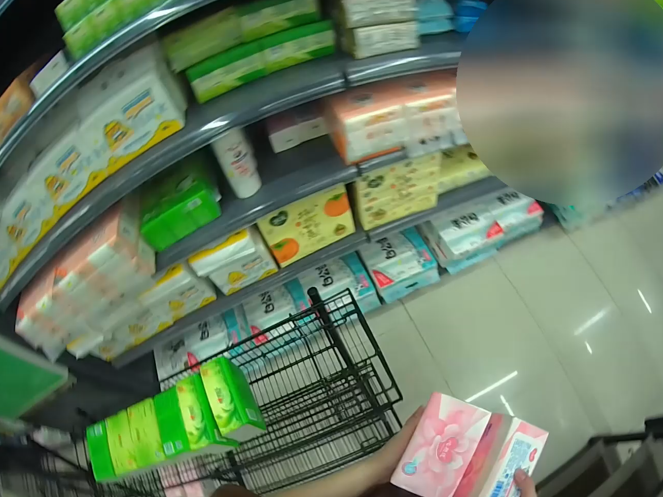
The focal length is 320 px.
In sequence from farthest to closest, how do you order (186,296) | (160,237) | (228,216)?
(186,296)
(228,216)
(160,237)

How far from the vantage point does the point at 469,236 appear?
140.9 cm

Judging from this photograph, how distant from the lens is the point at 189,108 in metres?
0.660

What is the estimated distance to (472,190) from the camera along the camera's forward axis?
1.418 metres

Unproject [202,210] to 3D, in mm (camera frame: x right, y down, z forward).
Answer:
(-338, -107, 773)

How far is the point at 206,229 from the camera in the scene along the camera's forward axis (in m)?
0.847

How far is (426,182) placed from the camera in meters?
1.044

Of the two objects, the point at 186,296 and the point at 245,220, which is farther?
the point at 186,296

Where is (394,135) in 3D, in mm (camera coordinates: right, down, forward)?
(150, -292, 758)

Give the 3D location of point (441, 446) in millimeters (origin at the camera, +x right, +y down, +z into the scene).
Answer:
(133, 247, 321)

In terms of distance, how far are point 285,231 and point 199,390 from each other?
57.3 cm

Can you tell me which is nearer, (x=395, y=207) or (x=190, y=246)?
(x=190, y=246)

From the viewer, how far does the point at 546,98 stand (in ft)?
4.711

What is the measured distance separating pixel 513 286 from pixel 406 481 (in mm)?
1699

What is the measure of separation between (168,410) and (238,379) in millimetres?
193

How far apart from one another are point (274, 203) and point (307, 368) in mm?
498

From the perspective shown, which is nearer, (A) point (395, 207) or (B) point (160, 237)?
(B) point (160, 237)

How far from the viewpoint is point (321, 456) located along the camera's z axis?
1.044 m

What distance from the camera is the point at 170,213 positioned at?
72.3 cm

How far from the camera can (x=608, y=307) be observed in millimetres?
1616

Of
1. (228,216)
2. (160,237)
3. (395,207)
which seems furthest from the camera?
(395,207)

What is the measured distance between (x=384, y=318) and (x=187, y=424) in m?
1.123

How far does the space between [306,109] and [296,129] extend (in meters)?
0.073
